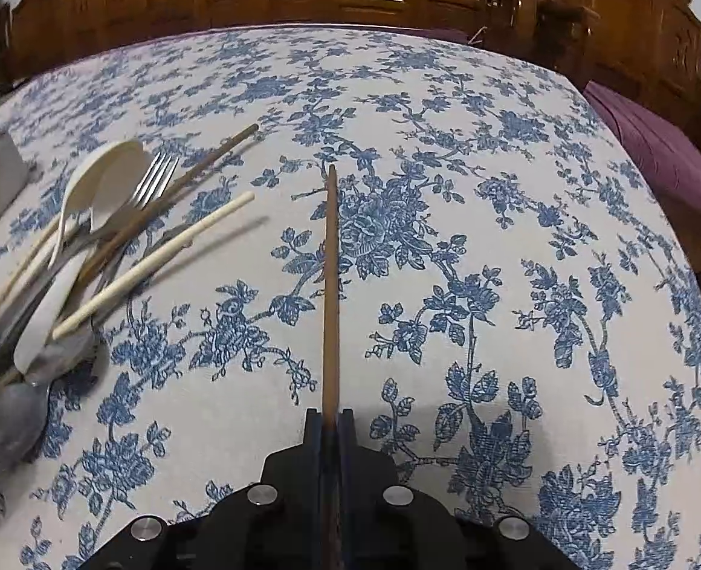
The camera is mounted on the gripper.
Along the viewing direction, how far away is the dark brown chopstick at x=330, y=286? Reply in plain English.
The distance between the lens and the dark brown chopstick at x=330, y=286 is 161 millimetres.
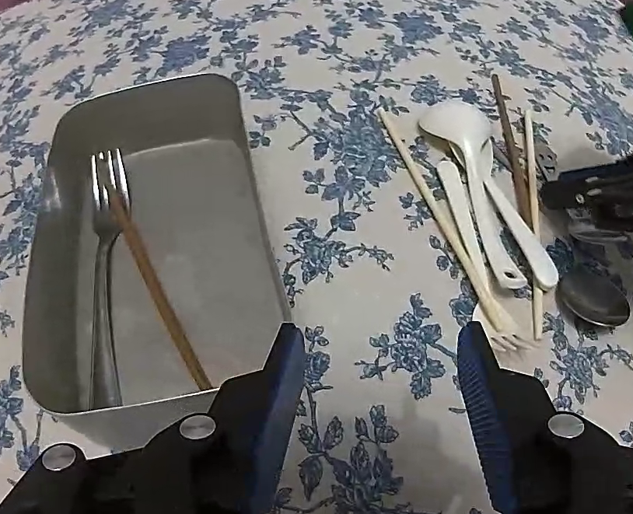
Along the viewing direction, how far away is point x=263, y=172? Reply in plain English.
The distance between the lens and point x=263, y=172 is 312 millimetres.
